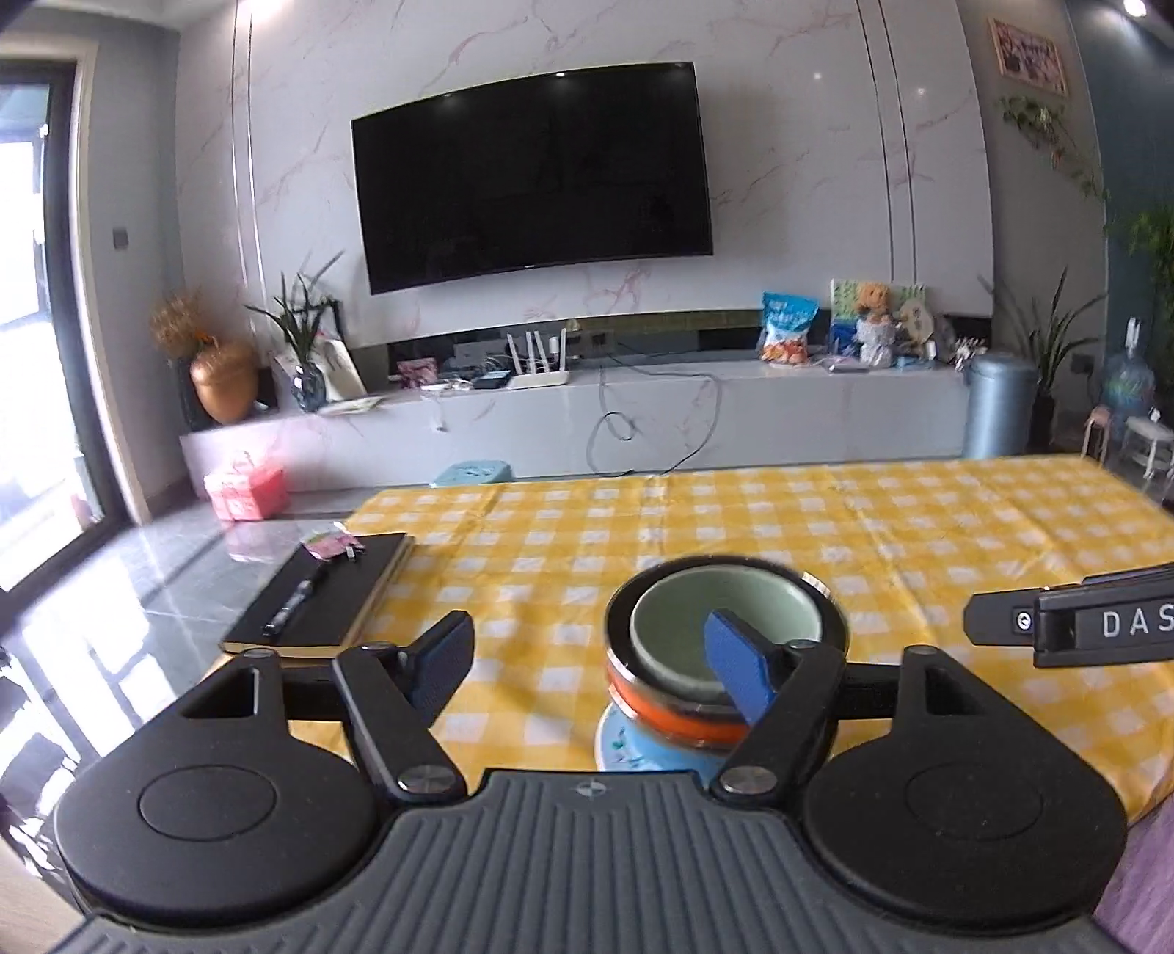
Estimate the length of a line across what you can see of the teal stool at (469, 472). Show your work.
Actual span ≈ 21.4 cm
Edge pixels: (439, 475), (511, 470)
Span in pixels = √((511 - 439)² + (475 - 470)²) = 72 px
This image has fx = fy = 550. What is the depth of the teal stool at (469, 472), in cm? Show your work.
Distance from the camera = focal length · actual span / span in pixels = 550 · 21.4 / 72 = 163.5 cm
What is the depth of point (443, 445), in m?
1.819
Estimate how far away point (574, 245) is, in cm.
167.3
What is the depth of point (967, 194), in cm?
148.9
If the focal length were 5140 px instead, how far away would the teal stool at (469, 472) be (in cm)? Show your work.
Distance from the camera = focal length · actual span / span in pixels = 5140 · 21.4 / 72 = 1527.7 cm
